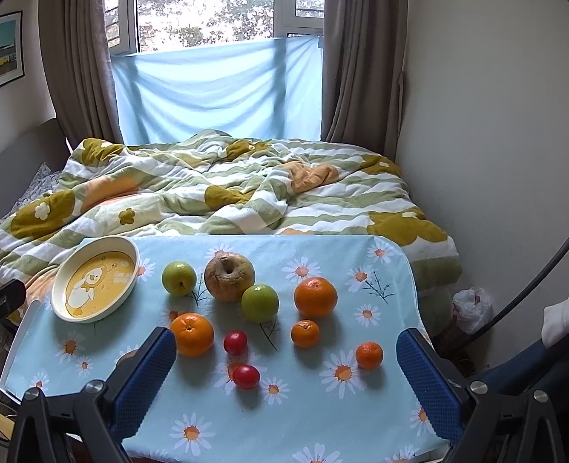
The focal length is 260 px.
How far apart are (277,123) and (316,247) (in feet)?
4.262

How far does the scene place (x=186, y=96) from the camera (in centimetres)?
139.4

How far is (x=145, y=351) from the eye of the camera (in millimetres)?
82

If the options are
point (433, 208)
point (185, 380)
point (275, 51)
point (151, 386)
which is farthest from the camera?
point (275, 51)

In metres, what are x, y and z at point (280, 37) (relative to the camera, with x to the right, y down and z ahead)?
(-0.026, -1.129, 1.212)

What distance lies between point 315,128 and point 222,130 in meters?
0.586

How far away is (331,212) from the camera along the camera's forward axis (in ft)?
2.841

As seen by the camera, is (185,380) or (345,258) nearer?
(185,380)

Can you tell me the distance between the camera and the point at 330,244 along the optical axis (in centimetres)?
47.8

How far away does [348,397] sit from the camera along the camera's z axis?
265 millimetres

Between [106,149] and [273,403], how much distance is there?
48.88 inches

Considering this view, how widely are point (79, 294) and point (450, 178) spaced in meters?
1.188

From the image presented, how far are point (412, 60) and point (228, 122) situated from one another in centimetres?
113.3

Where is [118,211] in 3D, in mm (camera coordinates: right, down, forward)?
(-597, -87, 807)

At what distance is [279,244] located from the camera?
18.81 inches

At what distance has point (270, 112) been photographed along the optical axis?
1.506 metres

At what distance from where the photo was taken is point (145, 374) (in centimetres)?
7.6

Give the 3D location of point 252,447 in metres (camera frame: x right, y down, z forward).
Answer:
(-0.036, 0.236, 0.214)

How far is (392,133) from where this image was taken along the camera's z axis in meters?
1.323

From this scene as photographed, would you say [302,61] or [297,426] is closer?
[297,426]

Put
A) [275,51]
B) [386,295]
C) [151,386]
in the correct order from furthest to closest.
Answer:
[275,51], [386,295], [151,386]

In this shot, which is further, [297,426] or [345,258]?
[345,258]

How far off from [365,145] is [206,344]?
147.0 centimetres
